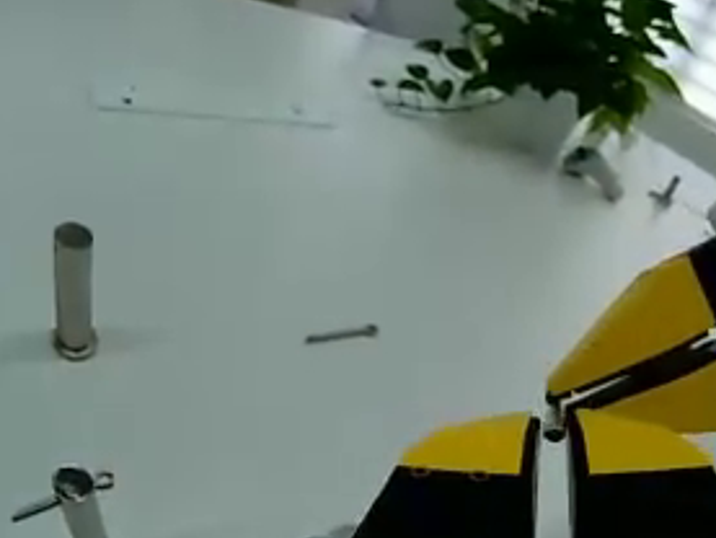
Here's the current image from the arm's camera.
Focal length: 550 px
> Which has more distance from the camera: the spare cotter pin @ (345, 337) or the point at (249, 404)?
Looks like the spare cotter pin @ (345, 337).
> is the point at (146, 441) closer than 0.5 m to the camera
Yes.
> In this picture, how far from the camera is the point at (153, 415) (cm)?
Looks like 24.5 cm.
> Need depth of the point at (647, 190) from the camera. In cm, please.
Roughly 100.7 cm from the viewpoint.
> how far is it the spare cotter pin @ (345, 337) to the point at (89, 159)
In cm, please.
I'd say 23.8 cm.
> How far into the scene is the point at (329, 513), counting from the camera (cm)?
Its depth is about 23.5 cm.
